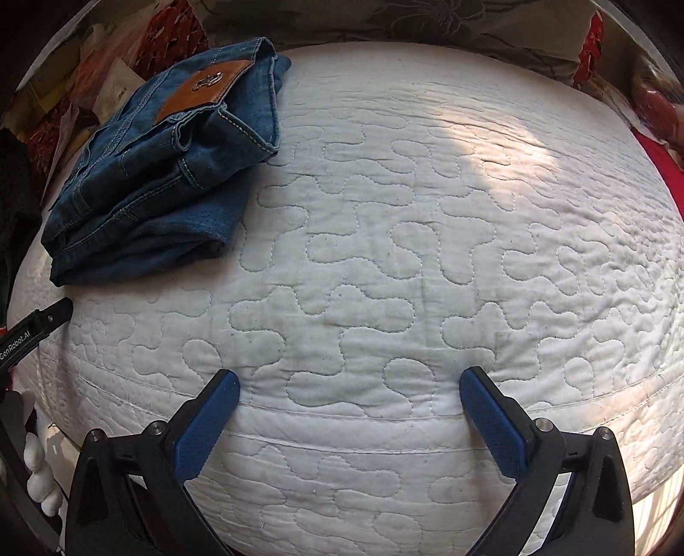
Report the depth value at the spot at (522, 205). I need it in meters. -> 0.15m
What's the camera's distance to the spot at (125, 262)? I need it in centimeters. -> 13cm
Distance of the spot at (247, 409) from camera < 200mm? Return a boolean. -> true
